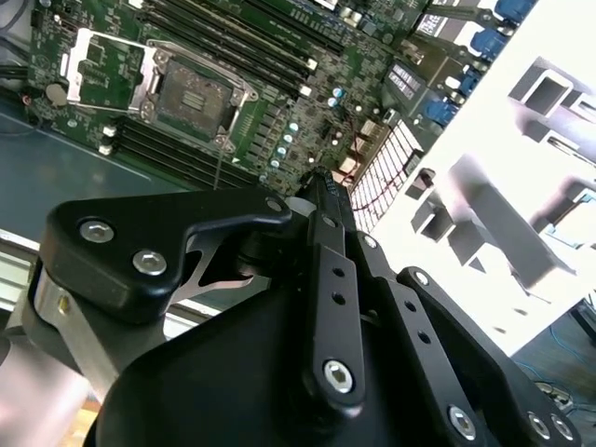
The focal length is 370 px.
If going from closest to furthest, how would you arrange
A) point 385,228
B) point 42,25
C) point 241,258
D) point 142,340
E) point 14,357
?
point 142,340 < point 241,258 < point 385,228 < point 42,25 < point 14,357

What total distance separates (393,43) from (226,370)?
0.308m

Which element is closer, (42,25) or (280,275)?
(280,275)

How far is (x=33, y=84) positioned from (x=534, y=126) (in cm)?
46.9

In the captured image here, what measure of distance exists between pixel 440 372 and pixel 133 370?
60 mm

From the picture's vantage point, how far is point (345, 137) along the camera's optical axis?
34.6 centimetres

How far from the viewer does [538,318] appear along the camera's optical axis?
49.1 cm

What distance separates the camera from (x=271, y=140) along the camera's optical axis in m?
0.352

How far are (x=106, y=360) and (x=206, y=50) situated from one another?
0.301 meters

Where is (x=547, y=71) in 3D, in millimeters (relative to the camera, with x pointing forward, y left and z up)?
(291, -200, 119)

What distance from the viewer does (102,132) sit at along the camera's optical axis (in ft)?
1.167

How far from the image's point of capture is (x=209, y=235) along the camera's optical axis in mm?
97

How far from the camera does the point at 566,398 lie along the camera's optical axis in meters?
1.893

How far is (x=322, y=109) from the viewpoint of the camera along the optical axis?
33.6cm

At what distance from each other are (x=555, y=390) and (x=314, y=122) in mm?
2204

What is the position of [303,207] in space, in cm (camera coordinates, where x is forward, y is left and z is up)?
(13.9, -0.2, 0.5)

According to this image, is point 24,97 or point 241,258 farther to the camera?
point 24,97

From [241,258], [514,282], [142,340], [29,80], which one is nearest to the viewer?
[142,340]

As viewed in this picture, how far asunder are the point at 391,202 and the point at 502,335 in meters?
0.411

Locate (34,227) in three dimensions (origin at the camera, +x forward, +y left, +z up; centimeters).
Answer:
(26.2, 18.8, -0.5)

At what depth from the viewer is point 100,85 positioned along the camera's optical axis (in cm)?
33.2

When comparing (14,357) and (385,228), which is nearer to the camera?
(385,228)

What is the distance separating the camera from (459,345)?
0.101 m
